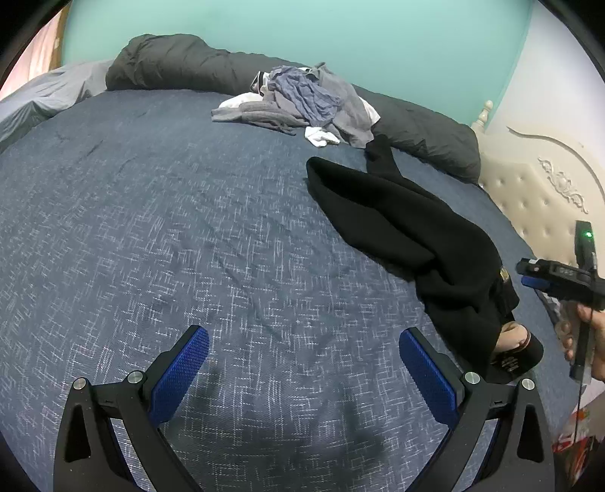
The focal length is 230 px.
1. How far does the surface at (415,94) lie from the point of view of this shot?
The distance between the lens and the surface at (415,94) is 93.7 cm.
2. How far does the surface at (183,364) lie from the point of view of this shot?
The distance between the lens and the surface at (183,364) is 7.8 cm.
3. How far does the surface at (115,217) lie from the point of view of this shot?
The distance between the lens and the surface at (115,217) is 19.5 cm.
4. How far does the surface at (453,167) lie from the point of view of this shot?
The distance between the lens and the surface at (453,167) is 89.9 cm.
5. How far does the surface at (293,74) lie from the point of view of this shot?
The distance between the lens and the surface at (293,74) is 58.9 cm.
